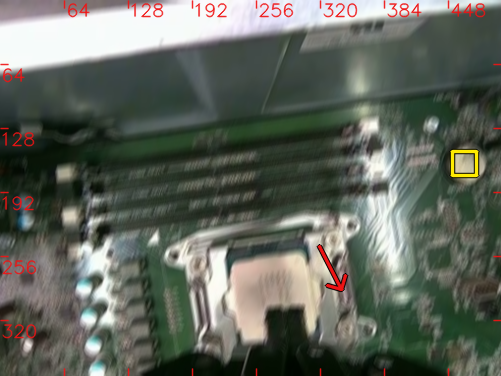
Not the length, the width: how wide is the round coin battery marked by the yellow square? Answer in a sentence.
I'd put it at 2.3 cm.
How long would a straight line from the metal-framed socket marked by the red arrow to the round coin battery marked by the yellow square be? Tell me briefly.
Straight line: 9.4 cm.
